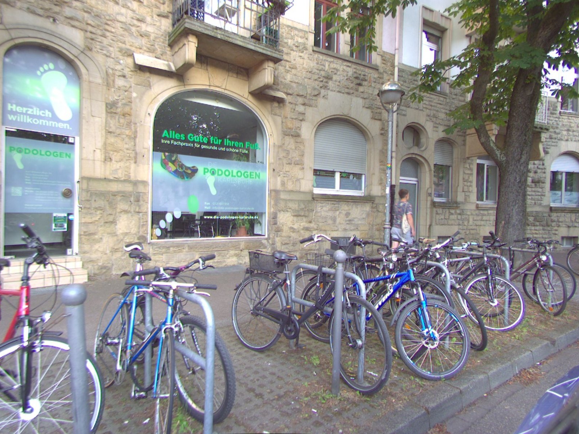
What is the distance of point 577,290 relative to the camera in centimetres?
701

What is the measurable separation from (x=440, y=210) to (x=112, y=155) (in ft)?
32.2

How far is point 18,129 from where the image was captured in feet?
17.7

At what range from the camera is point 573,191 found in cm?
1455

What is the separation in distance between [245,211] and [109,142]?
3.29 m

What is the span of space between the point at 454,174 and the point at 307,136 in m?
6.19

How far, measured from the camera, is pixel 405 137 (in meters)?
11.5

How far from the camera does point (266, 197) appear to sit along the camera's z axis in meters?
8.50

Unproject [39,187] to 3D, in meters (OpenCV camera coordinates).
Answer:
(-4.10, -0.47, 5.67)

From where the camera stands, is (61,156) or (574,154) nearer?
(61,156)

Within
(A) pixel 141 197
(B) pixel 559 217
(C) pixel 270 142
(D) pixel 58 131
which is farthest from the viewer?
(B) pixel 559 217

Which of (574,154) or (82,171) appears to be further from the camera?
(574,154)

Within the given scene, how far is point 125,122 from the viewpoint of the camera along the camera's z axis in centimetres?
640

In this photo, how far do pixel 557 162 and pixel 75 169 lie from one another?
52.9 ft

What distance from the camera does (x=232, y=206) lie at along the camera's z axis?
26.0ft

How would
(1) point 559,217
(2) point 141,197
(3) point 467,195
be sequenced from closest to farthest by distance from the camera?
(2) point 141,197 < (3) point 467,195 < (1) point 559,217

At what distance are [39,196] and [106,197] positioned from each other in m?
1.00

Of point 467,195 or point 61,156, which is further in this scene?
point 467,195

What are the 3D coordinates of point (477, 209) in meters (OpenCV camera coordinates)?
(6.43, -0.25, 12.70)

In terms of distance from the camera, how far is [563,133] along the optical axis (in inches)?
549

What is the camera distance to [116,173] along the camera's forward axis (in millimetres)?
6325

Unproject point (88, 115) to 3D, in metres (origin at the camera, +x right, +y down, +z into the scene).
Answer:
(-3.45, -1.69, 5.97)

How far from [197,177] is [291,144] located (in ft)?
8.60
